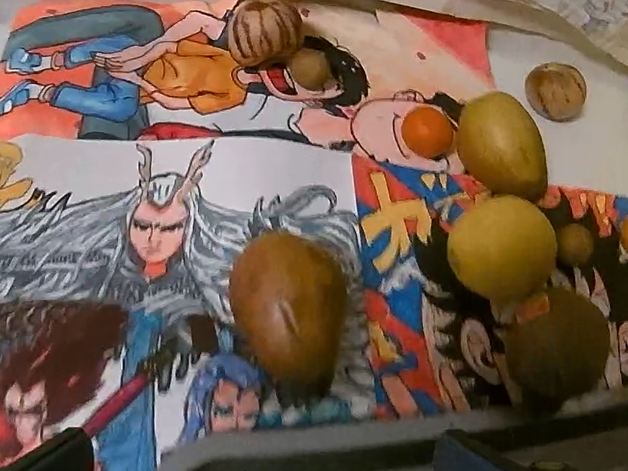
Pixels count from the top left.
If the photo is trimmed a little at a time from the top, which of the fuzzy kiwi or the striped nut-like fruit @ (263, 31) gets cut off first?
The striped nut-like fruit.
After a quarter turn to the left, which edge would the fuzzy kiwi be closer to, the bottom or top?
Top.
Counting sideways only, which of the fuzzy kiwi or the comic drawings sits farther from the right side of the frame?
The comic drawings.
To look directly at the yellow-green fruit @ (501, 248), should a person facing the camera head-on turn left or right?
Left.
Suppose two copies of the comic drawings slid sideways at the same speed in opposite directions. Which way, right or left, is the one that exits the photo last going?
Right.
With x increasing toward the image's left edge, which of the striped nut-like fruit @ (263, 31) or the yellow-green fruit @ (501, 248) has the smaller x?
The yellow-green fruit.
